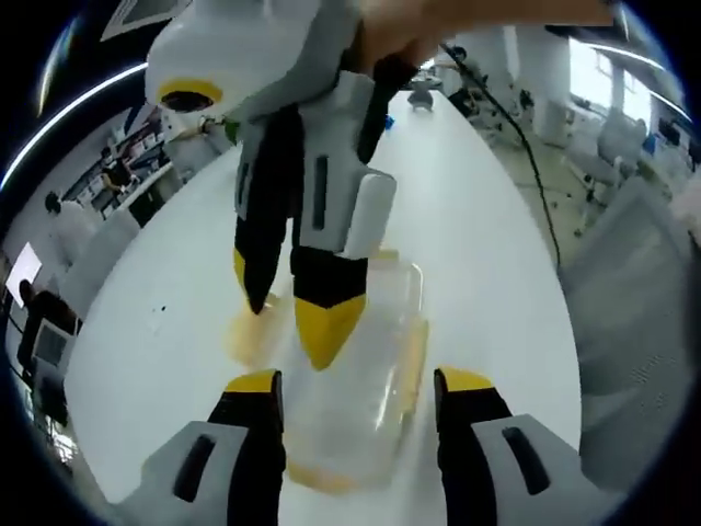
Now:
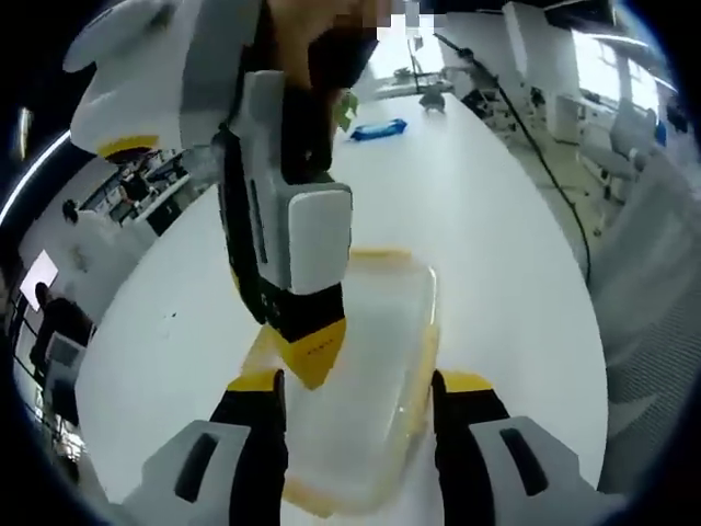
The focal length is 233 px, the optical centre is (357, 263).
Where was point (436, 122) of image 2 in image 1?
[423, 120]
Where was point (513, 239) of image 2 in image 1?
[493, 240]
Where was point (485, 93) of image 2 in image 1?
[473, 92]
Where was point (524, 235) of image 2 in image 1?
[504, 237]
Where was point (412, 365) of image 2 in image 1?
[401, 354]
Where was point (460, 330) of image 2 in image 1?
[444, 323]
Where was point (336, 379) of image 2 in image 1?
[332, 368]
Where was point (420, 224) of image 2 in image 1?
[406, 222]
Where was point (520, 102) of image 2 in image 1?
[508, 103]
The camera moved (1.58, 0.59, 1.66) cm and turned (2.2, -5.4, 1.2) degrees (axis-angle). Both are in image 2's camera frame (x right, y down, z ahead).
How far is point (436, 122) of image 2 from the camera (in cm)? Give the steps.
In image 1: (423, 120)
Lens distortion: too large to triangulate
Estimated depth ~ 67.9 cm
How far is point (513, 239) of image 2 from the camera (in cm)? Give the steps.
In image 1: (493, 240)
Lens distortion: too large to triangulate
Estimated depth ~ 24.2 cm
